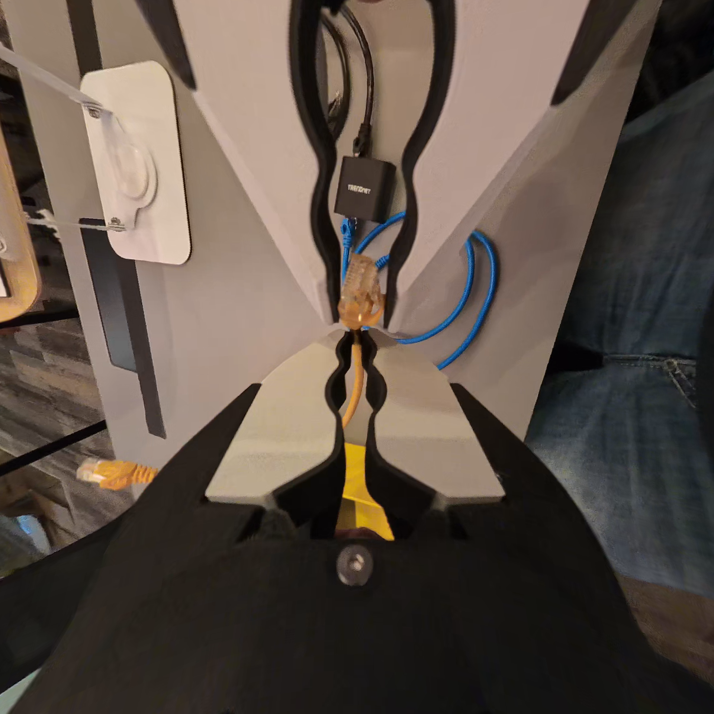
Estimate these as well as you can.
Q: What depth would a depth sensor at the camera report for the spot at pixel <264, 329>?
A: Approximately 0.407 meters.
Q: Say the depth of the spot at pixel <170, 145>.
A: Somewhere near 0.372 meters.
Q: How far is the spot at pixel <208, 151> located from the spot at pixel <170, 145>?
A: They're about 0.056 meters apart.
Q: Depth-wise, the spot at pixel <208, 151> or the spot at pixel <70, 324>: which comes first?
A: The spot at pixel <208, 151> is nearer the lens.
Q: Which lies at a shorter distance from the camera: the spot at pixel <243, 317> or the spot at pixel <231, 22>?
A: The spot at pixel <231, 22>, by the look of it.
